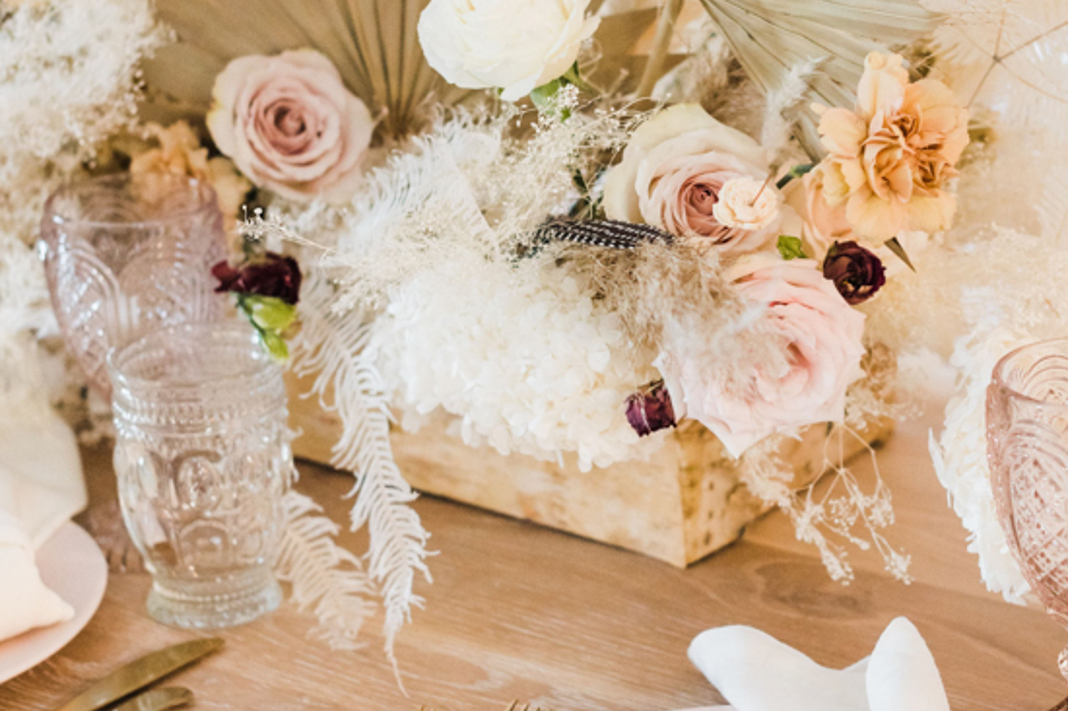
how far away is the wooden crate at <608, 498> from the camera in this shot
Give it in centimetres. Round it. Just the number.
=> 117
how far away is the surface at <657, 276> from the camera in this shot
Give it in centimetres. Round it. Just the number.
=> 108
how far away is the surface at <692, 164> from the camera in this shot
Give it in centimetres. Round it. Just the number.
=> 107
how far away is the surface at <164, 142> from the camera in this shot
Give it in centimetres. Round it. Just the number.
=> 126
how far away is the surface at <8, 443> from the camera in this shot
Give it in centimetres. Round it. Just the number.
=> 124
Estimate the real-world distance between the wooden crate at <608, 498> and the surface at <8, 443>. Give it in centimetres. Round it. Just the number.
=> 31
